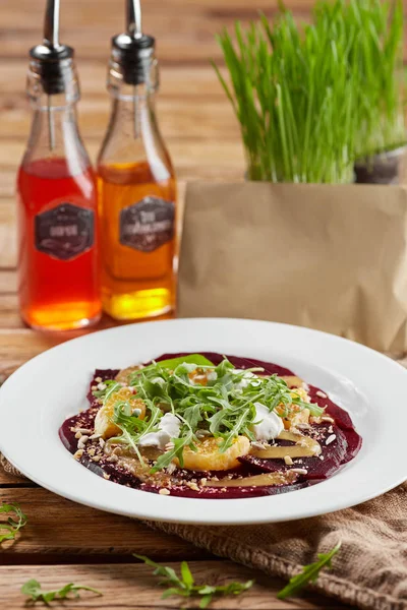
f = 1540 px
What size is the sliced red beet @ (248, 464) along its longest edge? 20 centimetres.
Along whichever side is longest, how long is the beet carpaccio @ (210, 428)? 19 centimetres.
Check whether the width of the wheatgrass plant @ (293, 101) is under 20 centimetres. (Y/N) Y.
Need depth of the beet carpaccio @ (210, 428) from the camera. 99 centimetres.
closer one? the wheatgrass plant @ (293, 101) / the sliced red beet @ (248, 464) The sliced red beet.
